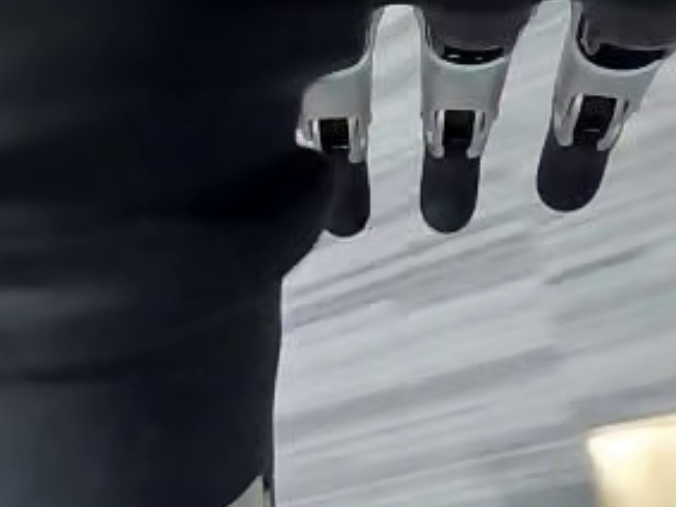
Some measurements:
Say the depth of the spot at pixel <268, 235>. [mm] 57 mm
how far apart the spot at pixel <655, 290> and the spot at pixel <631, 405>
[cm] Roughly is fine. 10 cm
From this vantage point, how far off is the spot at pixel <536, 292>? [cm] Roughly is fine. 67 cm
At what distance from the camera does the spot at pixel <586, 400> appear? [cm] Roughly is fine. 60 cm
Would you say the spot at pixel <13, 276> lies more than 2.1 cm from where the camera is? yes
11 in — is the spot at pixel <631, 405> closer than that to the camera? no
